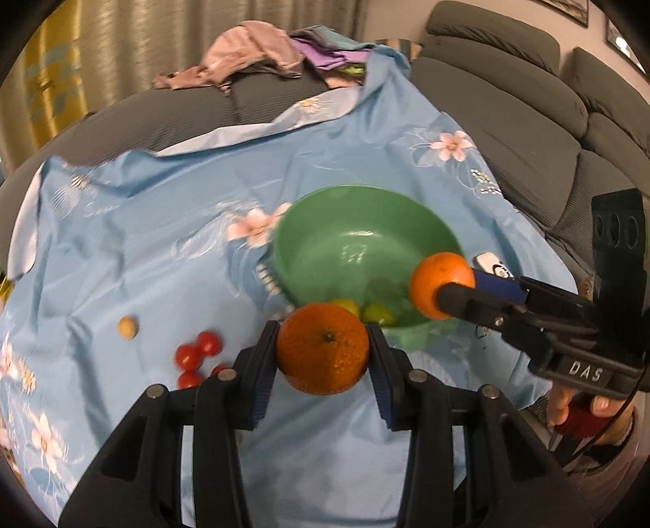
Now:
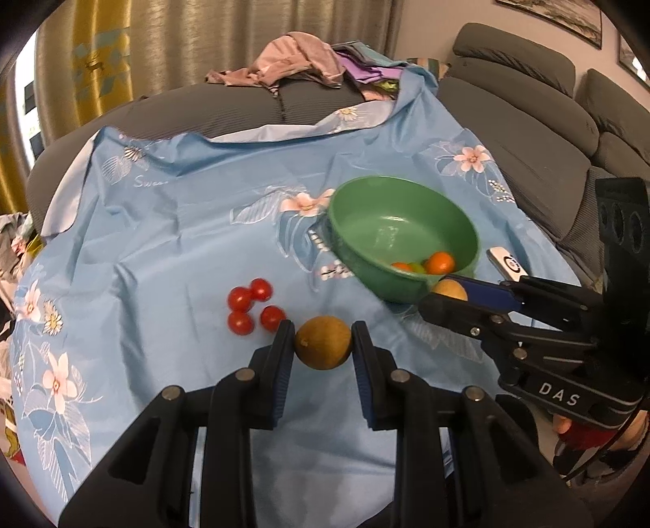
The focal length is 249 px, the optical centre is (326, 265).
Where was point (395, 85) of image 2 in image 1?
[361, 70]
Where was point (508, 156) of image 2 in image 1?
[491, 141]
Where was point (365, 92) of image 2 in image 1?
[328, 80]
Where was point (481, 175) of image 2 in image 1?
[462, 164]
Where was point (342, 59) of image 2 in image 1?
[301, 46]
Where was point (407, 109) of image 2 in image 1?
[376, 94]
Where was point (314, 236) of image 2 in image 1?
[263, 272]
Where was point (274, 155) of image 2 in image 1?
[227, 162]
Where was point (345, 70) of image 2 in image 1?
[305, 57]
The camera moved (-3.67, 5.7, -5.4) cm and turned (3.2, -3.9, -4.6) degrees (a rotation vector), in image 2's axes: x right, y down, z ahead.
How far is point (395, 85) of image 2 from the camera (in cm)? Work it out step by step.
In image 1: (361, 70)
Lens distortion: too large to triangulate
Depth ≈ 60.9 cm
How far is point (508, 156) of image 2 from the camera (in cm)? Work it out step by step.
In image 1: (491, 141)
Lens distortion: too large to triangulate
Depth ≈ 56.9 cm
